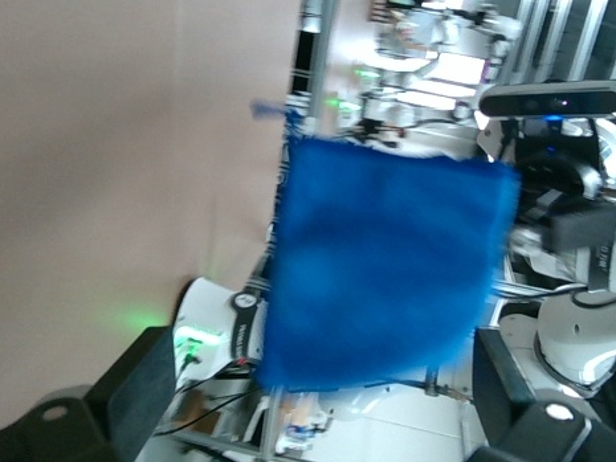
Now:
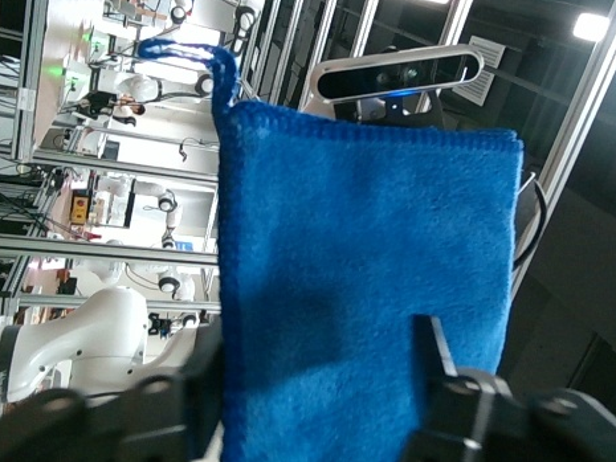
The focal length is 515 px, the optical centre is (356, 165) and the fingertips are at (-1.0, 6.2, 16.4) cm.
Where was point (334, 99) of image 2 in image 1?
[495, 118]
